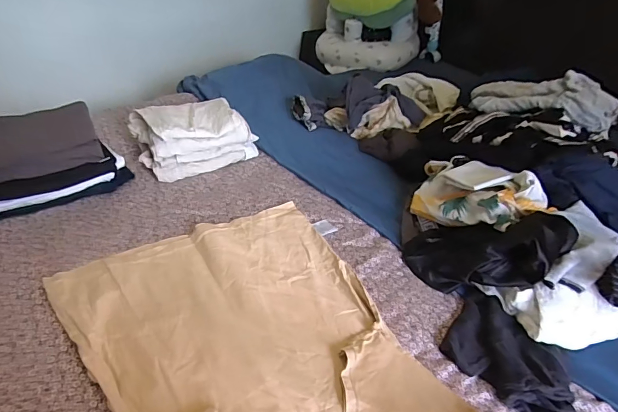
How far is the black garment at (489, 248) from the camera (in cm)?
75.0
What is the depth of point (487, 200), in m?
0.794
